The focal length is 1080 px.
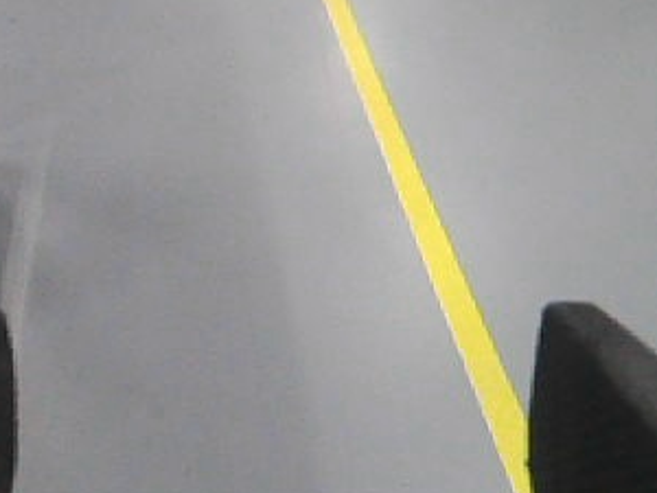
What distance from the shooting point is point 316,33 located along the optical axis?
2.423m

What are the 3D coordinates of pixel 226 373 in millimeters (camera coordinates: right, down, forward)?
(-143, 177, 1551)

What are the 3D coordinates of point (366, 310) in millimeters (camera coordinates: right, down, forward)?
(58, 95, 1669)

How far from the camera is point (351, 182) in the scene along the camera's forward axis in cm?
193.9

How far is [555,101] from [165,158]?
0.806 meters

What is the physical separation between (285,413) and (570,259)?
22.68 inches

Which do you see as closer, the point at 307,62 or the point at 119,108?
the point at 119,108

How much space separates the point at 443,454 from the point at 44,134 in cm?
101.3

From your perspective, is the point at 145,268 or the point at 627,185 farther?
the point at 627,185

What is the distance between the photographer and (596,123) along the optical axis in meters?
2.149

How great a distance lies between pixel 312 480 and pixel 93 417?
307 mm

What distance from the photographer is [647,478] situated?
96mm

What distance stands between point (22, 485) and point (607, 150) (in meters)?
1.230

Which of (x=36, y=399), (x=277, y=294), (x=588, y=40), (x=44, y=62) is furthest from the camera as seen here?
(x=588, y=40)

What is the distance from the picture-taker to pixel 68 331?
1604 millimetres

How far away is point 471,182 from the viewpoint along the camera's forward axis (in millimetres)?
1962

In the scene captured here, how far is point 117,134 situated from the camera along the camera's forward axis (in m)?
2.040

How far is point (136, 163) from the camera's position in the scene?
1.965 meters

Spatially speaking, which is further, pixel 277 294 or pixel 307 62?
pixel 307 62

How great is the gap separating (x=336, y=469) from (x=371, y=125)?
85.7 centimetres

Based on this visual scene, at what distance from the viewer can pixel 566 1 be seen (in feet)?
8.556

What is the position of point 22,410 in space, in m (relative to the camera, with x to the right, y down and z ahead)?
(-0.408, 0.218, 1.477)

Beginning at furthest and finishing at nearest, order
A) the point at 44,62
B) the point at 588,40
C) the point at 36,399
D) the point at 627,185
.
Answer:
the point at 588,40, the point at 44,62, the point at 627,185, the point at 36,399
